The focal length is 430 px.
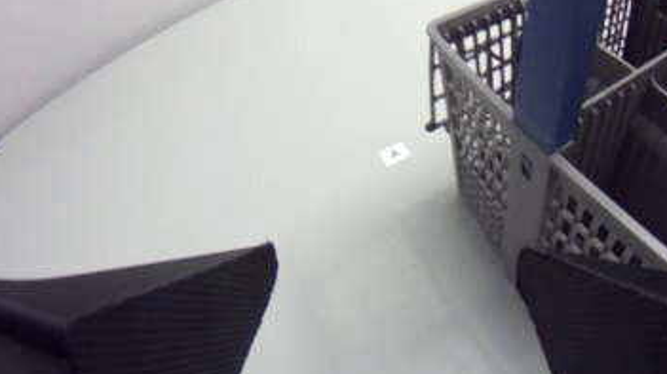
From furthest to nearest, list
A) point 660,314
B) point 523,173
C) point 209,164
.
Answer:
1. point 209,164
2. point 523,173
3. point 660,314

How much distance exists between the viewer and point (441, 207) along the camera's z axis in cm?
25.0

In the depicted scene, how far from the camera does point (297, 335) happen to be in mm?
228

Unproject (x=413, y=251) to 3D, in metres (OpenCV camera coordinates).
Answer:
(0.044, 0.037, 0.238)

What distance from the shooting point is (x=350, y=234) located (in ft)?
0.85

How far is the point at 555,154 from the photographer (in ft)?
0.37

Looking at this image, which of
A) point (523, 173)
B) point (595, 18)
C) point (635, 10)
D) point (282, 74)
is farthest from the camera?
point (282, 74)

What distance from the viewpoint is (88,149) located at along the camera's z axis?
0.40 metres

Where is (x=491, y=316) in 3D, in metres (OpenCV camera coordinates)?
(0.078, 0.068, 0.203)

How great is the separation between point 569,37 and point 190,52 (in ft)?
1.47

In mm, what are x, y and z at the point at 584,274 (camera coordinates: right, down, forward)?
(47, 18, 71)

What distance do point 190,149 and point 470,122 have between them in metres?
0.25

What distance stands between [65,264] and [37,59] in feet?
1.13

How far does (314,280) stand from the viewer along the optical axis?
0.25 metres

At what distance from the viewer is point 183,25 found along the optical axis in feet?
1.66

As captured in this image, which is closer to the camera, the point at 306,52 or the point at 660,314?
the point at 660,314

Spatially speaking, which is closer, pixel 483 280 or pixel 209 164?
pixel 483 280

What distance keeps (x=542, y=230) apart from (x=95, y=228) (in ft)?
1.10

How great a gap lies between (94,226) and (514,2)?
1.154 feet

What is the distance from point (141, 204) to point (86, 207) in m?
0.07

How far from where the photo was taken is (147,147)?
1.216 feet

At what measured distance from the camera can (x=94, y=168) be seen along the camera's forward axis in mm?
379

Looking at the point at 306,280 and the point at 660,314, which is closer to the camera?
the point at 660,314
